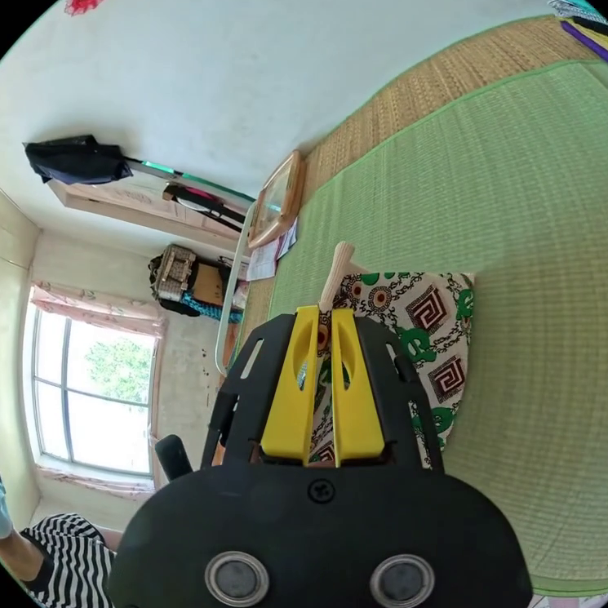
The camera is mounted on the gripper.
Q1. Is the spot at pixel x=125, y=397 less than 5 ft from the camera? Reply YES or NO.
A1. NO

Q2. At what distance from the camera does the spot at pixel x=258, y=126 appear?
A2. 2.5 ft

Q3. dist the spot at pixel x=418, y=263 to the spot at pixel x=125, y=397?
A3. 12.2 ft

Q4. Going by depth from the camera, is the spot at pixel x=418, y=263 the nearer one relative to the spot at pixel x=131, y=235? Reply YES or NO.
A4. YES

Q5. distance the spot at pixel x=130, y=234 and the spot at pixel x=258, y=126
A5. 6.7 ft

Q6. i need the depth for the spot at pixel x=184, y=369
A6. 9.6 ft

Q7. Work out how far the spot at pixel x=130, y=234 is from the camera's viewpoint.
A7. 6.5 ft

